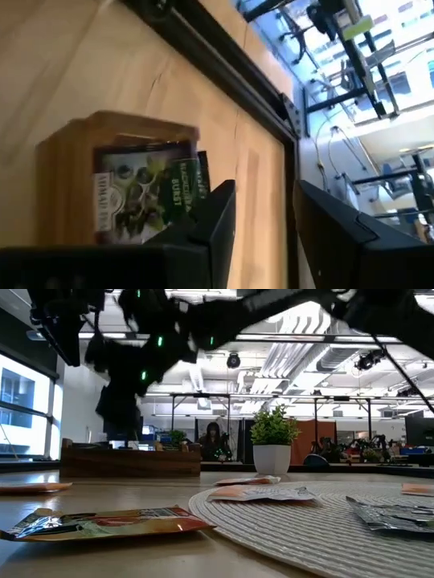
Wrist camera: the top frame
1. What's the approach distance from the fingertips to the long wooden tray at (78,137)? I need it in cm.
~2.5 cm
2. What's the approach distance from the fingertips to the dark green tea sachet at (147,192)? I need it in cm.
~2.2 cm
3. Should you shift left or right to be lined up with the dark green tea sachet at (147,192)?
left
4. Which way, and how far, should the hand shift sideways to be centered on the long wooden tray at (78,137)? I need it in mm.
left: 93 mm
